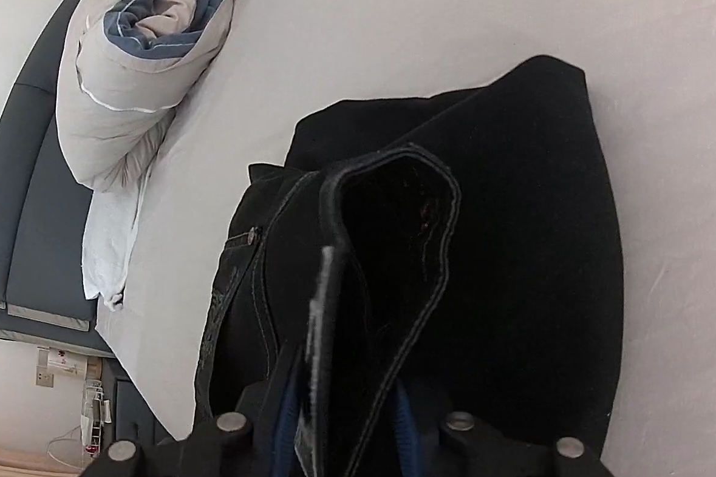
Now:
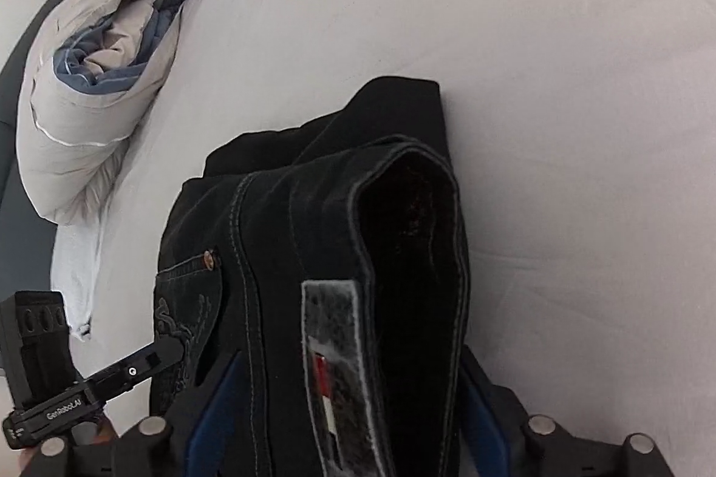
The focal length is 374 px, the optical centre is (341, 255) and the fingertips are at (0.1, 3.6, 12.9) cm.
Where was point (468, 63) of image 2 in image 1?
[614, 58]
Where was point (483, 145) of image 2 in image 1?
[633, 135]
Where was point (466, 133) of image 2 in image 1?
[614, 126]
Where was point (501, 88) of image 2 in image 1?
[647, 86]
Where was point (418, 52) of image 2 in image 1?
[558, 39]
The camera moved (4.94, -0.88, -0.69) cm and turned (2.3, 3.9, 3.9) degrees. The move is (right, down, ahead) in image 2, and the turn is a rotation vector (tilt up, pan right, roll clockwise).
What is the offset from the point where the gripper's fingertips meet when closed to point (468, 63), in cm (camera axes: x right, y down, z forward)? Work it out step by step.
Same point in image 1: (614, 58)
Lens distortion: too large to triangulate
Depth by eye ≈ 12.5 cm
Right of the camera ≈ 4.9 cm
Down from the camera ≈ -7.4 cm
From the fingertips = (right, down, depth) - fingertips = (4.9, -7.4, 12.5) - (0.1, 3.6, 12.9) = (4.8, -11.0, -0.4) cm
If I closed now, would that point be between the fingertips? no
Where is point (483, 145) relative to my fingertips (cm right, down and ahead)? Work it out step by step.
Same point in image 1: (633, 135)
Lens distortion: too large to triangulate
Depth by eye ≈ 11.7 cm
Right of the camera ≈ 4.8 cm
Down from the camera ≈ -3.7 cm
From the fingertips = (right, down, depth) - fingertips = (4.8, -3.7, 11.7) - (0.1, 3.6, 12.9) = (4.7, -7.3, -1.2) cm
If I closed now, would that point be between the fingertips? no
